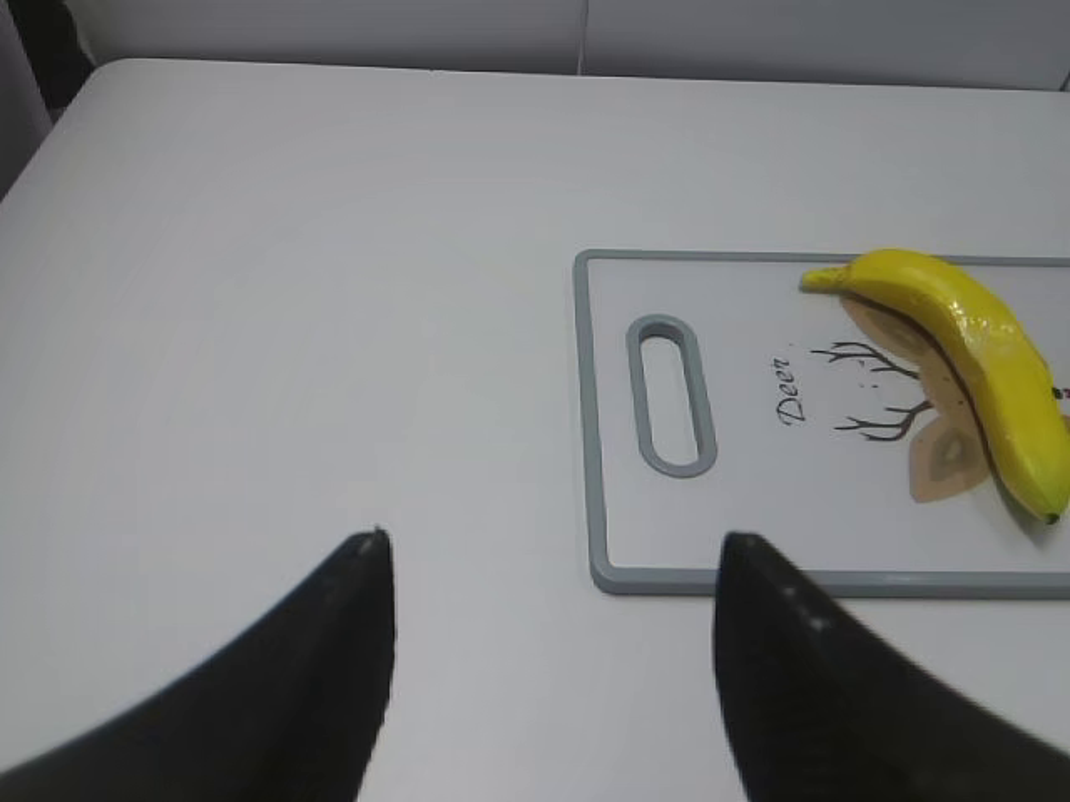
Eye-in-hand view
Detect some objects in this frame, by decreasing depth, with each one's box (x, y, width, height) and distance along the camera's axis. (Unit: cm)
1. white cutting board: [577, 252, 493, 346]; 42.7 cm
2. yellow banana: [801, 249, 269, 274]; 41.6 cm

